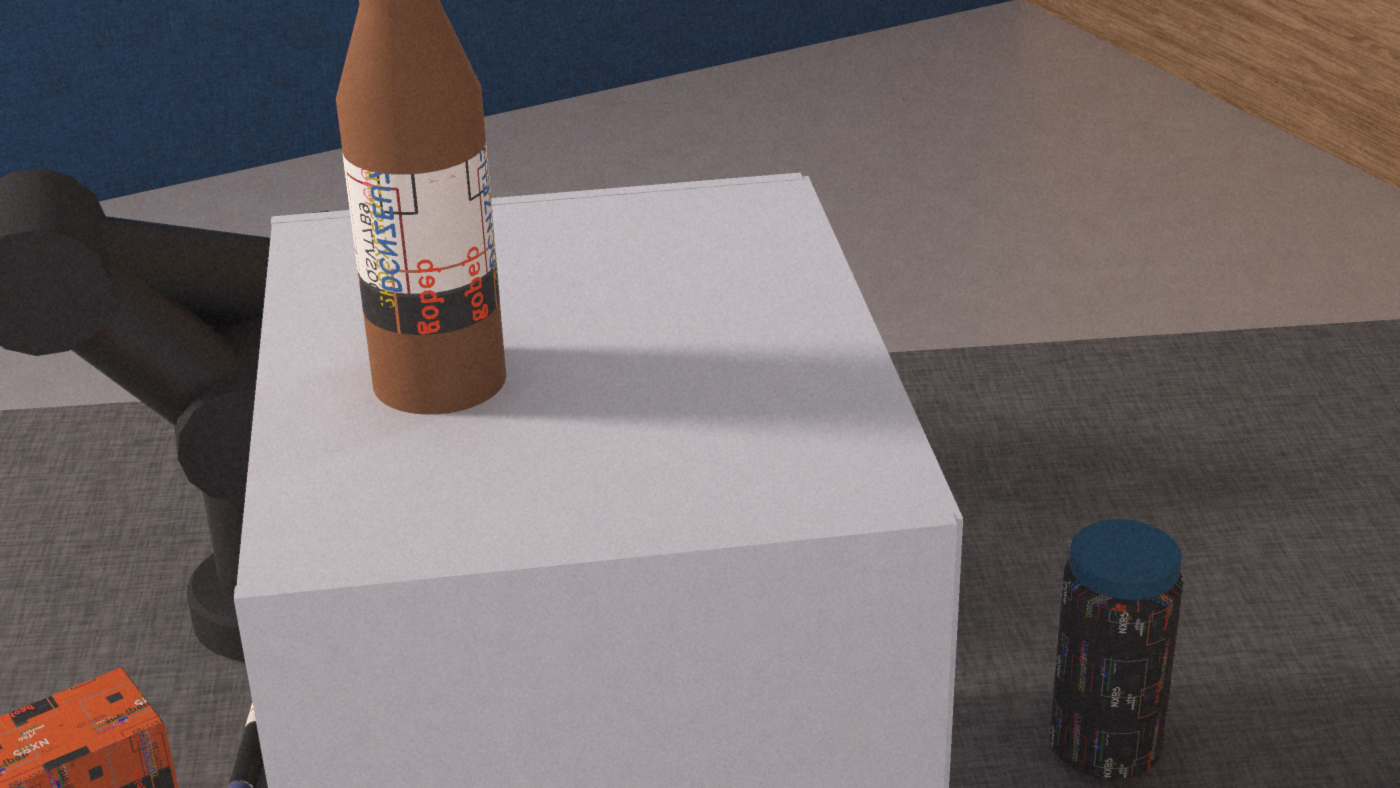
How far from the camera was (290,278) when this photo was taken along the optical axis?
98.2cm

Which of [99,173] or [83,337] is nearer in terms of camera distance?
[83,337]

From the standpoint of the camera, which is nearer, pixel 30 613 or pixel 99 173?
pixel 30 613

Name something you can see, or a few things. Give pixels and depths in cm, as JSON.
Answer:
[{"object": "jar", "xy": [1116, 648], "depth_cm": 113.3}]

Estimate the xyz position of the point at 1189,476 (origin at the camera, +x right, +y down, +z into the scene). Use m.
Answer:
(0.362, 0.061, 1.468)

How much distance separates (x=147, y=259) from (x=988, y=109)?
3.287 m

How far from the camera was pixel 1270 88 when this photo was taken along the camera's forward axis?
13.669 feet

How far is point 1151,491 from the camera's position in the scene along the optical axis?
4.766 feet

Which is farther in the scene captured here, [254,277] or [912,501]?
[254,277]

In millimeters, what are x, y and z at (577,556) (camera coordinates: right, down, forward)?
(-48, 63, 774)

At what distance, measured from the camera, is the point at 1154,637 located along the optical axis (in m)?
1.132

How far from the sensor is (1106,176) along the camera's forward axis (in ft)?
13.105

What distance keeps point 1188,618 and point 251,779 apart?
0.615 metres

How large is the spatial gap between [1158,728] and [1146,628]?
0.085 m

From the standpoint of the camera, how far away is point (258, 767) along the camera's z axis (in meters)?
1.202

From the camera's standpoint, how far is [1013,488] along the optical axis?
1461 millimetres

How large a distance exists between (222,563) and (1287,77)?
129.63 inches

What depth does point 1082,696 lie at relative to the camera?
1.161 m
